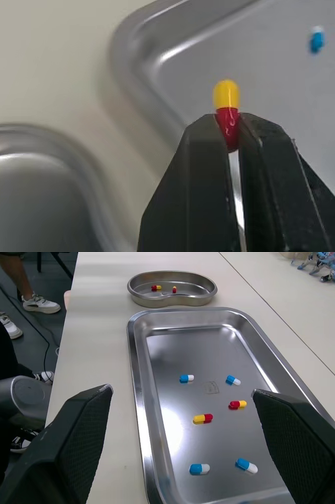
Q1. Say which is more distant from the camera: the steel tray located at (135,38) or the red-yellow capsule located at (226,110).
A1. the steel tray

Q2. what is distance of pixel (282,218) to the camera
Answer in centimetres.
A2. approx. 6.3 centimeters

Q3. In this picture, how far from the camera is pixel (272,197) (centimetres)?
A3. approx. 6.7 centimeters

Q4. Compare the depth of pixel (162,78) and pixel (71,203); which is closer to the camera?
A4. pixel (71,203)

